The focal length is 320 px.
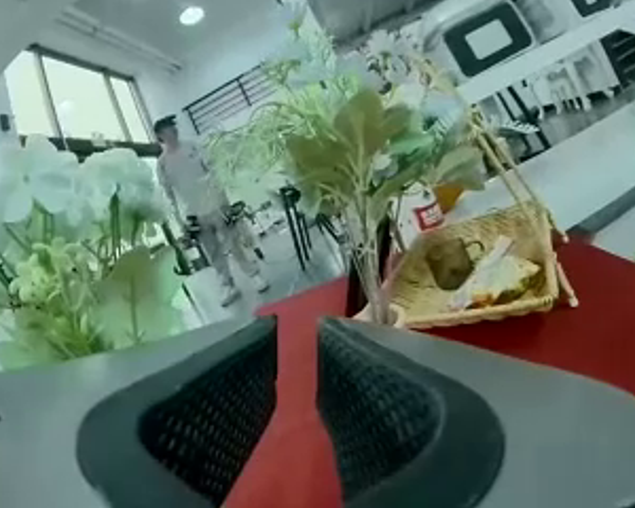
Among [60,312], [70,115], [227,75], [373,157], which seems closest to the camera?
[60,312]

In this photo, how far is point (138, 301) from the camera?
16.3 centimetres

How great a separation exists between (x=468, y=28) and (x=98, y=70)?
6.526m

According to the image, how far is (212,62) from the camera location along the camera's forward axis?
224.63 inches

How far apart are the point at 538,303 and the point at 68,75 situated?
6.308m

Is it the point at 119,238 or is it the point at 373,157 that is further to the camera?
the point at 373,157

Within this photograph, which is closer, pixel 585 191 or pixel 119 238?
pixel 119 238

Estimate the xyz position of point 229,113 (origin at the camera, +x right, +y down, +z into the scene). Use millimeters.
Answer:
(-1897, -2962, 6213)

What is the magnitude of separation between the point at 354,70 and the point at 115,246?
179 mm

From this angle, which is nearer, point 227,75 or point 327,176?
point 327,176

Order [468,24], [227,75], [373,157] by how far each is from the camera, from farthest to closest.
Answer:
[227,75] > [468,24] > [373,157]

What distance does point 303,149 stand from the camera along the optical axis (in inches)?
7.76

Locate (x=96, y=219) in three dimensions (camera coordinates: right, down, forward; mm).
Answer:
(-120, -13, 152)

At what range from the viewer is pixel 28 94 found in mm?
3017

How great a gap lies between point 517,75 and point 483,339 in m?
0.618

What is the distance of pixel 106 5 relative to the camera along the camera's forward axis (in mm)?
3349

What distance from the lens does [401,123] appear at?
0.191 metres

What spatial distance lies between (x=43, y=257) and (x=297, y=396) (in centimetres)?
33.0

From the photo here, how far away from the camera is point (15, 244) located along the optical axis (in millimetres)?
131

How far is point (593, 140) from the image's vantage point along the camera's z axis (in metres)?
1.024

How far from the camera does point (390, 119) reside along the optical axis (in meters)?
0.185

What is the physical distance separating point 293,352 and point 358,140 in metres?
0.404

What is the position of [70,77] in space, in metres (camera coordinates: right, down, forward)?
(-4.155, -2.712, 3.890)
